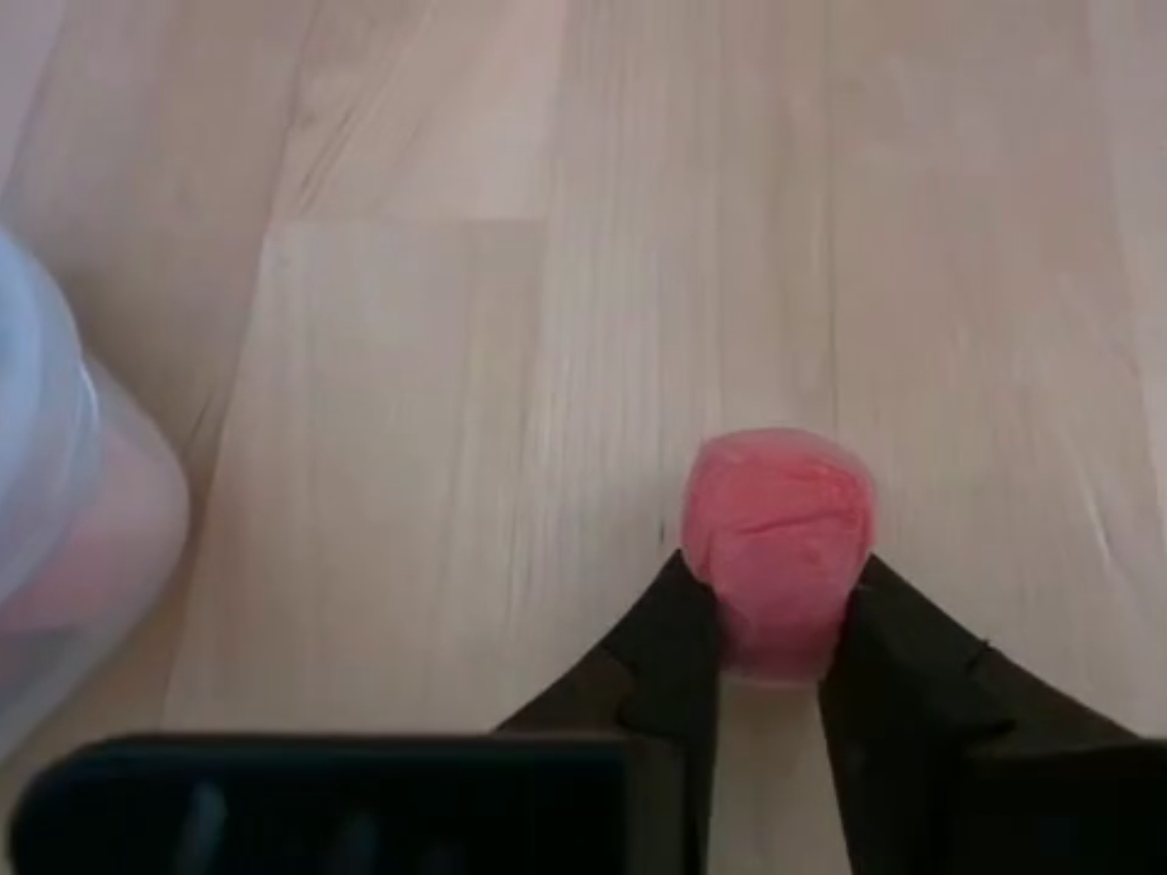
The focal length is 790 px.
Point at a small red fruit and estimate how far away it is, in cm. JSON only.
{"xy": [776, 540], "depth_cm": 8.8}
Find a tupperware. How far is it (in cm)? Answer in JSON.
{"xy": [13, 526], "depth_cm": 6.7}
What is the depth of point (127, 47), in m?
0.136
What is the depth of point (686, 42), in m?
0.134
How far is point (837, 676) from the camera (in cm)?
8.6
